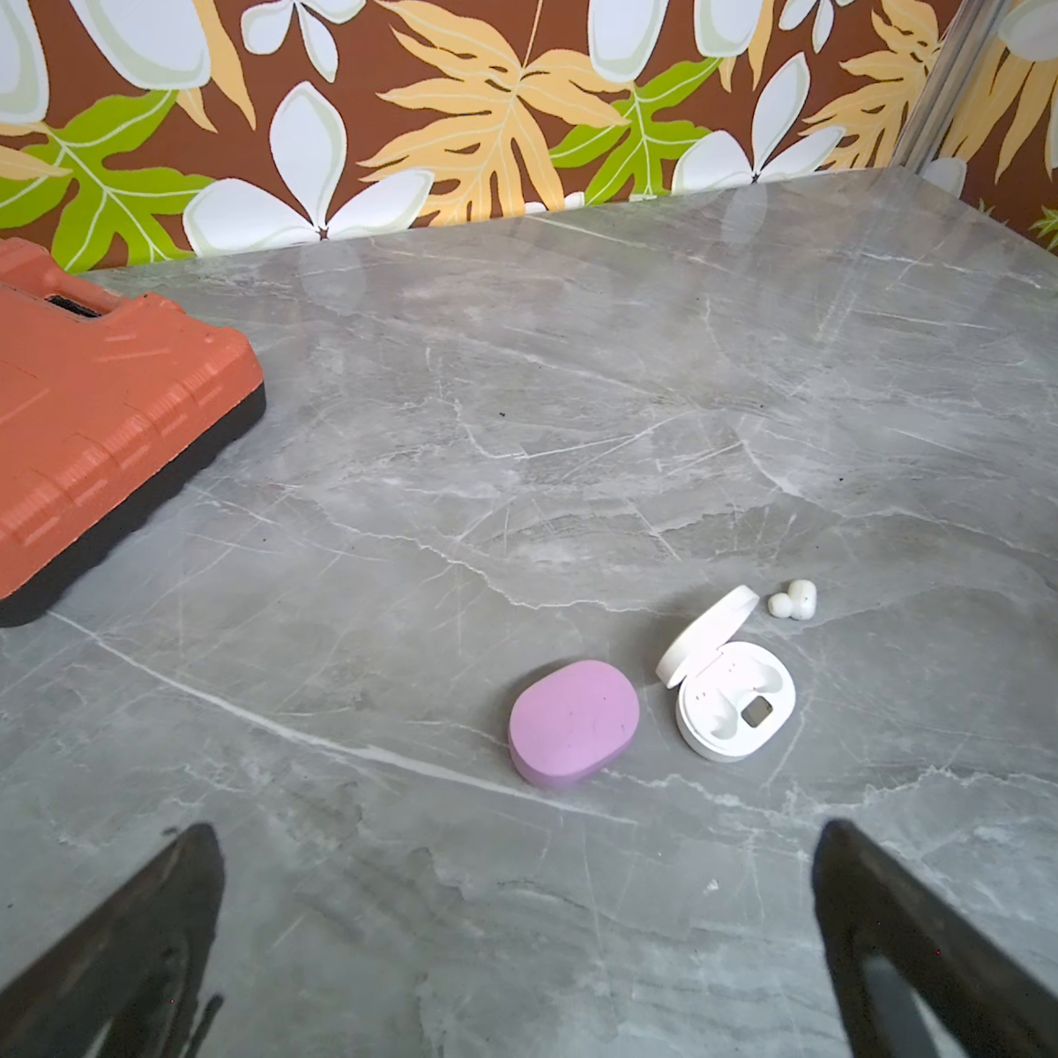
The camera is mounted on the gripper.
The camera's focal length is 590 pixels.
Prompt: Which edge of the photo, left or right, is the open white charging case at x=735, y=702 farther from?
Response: left

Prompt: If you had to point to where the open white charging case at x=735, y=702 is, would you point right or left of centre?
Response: right

